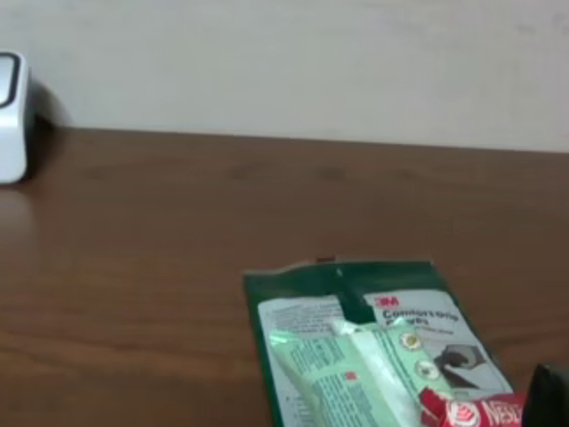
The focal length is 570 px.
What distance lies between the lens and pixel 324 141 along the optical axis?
2.061ft

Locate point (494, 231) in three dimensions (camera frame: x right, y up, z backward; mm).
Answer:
(174, -15, -496)

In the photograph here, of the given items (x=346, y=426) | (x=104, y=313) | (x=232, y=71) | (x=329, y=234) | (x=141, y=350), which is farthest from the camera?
(x=232, y=71)

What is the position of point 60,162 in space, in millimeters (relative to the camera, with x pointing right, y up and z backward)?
(-215, 49, -527)

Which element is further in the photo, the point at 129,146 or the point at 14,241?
the point at 129,146

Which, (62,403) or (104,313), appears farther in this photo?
(104,313)

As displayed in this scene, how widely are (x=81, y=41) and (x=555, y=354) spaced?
495mm

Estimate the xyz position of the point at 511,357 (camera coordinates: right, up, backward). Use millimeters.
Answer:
(138, -88, -363)

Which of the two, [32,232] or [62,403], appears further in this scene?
[32,232]

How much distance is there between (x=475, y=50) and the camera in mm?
593

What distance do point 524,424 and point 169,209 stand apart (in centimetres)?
40.3

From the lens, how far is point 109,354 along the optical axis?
0.326 m

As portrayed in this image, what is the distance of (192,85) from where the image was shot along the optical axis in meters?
0.592

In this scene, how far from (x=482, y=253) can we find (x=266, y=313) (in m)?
0.197

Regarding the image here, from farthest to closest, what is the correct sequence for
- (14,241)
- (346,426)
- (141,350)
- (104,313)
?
1. (14,241)
2. (104,313)
3. (141,350)
4. (346,426)

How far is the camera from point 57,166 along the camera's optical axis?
1.702 feet

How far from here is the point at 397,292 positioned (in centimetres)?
38.5

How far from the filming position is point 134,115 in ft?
1.980

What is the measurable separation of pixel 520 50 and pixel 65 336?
1.680 ft

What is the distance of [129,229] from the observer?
440 millimetres

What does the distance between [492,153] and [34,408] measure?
1.737 ft

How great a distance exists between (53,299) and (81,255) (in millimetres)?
52

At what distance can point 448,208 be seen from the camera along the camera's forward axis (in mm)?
522
